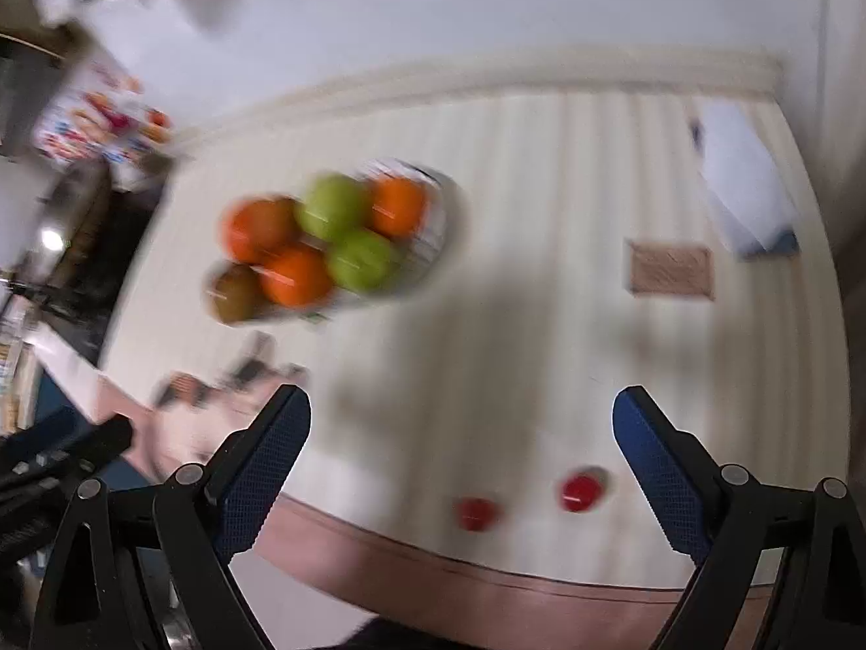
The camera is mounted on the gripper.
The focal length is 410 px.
Edge to edge, the green apple at pixel (363,260) spans 52 mm.
Side to side, the width of the small orange at pixel (399,198) is about 47 mm.
The segment joining the small plaque at pixel (660,269) and the small orange at pixel (399,198) has a length of 229 mm.
